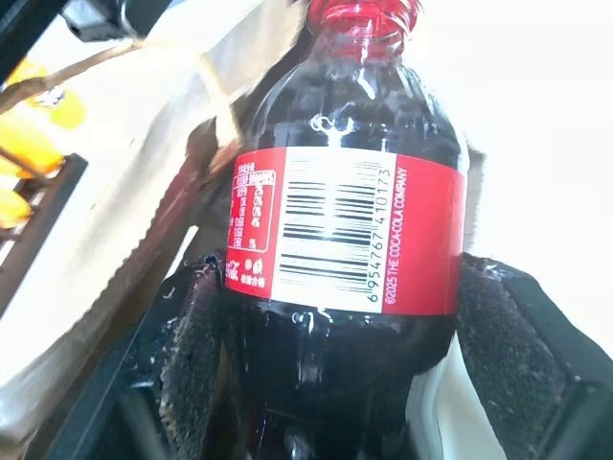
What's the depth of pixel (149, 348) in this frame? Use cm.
About 6.3 centimetres.

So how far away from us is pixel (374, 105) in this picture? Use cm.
About 7.7 centimetres.

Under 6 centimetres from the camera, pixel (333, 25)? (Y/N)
N.

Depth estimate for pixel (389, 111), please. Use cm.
About 7.7 centimetres.

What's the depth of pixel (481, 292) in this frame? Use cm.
About 8.0 centimetres.

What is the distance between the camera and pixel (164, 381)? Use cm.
About 6.0 centimetres.

